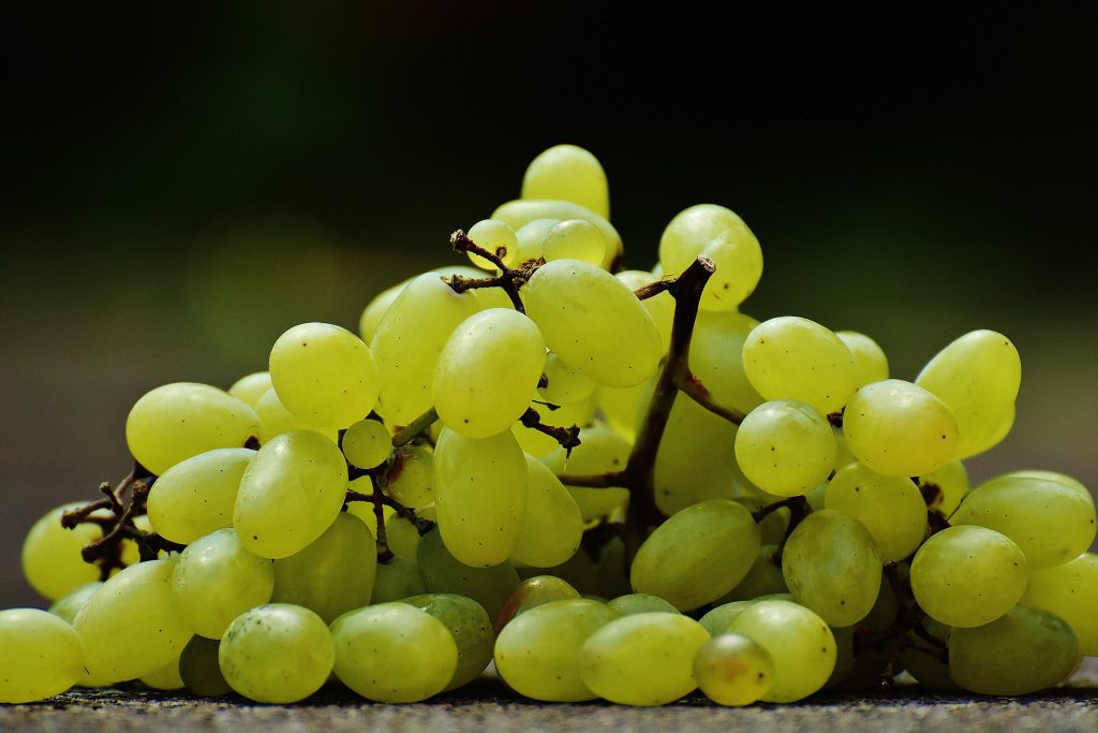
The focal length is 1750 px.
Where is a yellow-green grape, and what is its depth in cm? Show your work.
Location: (187, 424)
Edge pixels: (127, 434), (255, 412)
Size in the image = sqrt((255 - 127)**2 + (434 - 412)**2) = 130 px
True size ~ 2.1 cm
Distance from the camera = focal length * true size / size in the image = 1750 * 2.1 / 130 = 28.3 cm
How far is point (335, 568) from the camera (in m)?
0.267
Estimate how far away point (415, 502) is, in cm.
27.6
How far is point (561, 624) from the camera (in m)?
0.256
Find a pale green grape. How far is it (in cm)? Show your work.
Location: (593, 322)
Edge pixels: (535, 273), (652, 374)
Size in the image = sqrt((652 - 535)**2 + (374 - 273)**2) = 155 px
True size ~ 2.3 cm
Distance from the camera = focal length * true size / size in the image = 1750 * 2.3 / 155 = 26.0 cm
